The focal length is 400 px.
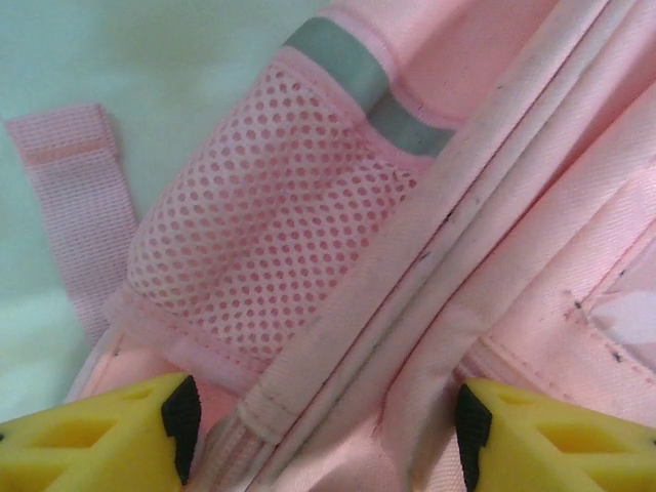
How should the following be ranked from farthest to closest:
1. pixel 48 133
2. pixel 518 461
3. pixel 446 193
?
1. pixel 48 133
2. pixel 446 193
3. pixel 518 461

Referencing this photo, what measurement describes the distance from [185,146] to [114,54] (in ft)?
0.104

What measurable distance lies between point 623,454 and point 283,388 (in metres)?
0.062

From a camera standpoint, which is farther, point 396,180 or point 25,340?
point 25,340

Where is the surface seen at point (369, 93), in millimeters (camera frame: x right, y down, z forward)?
(11, -35, 91)

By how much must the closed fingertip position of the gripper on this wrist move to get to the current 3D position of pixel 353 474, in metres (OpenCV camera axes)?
(0.007, 0.022, 0.007)

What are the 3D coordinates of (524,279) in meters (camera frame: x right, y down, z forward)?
(0.046, 0.007, 0.091)

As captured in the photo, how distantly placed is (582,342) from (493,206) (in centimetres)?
3.9

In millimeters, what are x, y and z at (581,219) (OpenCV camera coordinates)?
(59, -7, 90)

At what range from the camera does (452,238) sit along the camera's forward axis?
0.297 feet

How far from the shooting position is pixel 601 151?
0.090 m

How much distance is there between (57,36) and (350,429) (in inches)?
5.20

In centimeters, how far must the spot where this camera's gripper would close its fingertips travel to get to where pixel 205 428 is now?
3.1

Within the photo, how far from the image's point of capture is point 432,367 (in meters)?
0.092

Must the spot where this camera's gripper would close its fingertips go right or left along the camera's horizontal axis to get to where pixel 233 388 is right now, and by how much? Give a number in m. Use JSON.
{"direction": "left", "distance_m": 0.022}

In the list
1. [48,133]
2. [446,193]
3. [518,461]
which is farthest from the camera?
[48,133]

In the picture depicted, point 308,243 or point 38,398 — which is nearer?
point 308,243

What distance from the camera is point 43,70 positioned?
0.112 m

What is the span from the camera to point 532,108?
3.46 inches

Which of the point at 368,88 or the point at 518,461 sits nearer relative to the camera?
the point at 518,461

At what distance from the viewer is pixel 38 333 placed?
121mm

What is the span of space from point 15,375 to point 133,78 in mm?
96

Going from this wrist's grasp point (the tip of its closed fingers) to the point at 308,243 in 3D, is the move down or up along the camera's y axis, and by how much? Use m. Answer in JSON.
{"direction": "up", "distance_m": 0.036}

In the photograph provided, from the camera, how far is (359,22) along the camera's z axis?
0.288 feet

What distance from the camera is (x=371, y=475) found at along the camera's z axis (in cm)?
10.1

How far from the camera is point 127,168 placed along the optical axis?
12.0 cm

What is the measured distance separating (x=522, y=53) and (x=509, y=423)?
0.250 feet
